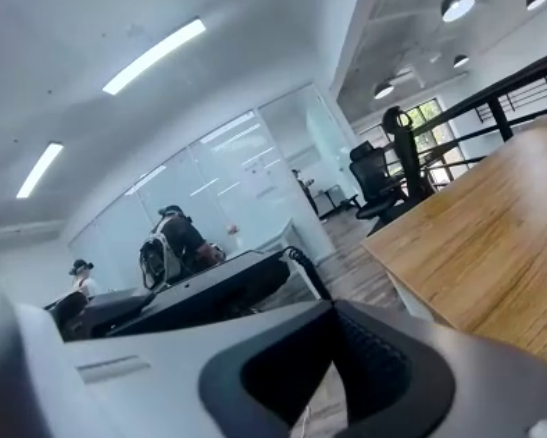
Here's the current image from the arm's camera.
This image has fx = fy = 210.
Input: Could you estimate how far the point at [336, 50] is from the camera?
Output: ~6.2 ft
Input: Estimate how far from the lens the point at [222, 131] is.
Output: ~9.6 ft
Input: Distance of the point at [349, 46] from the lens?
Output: ~5.7 ft
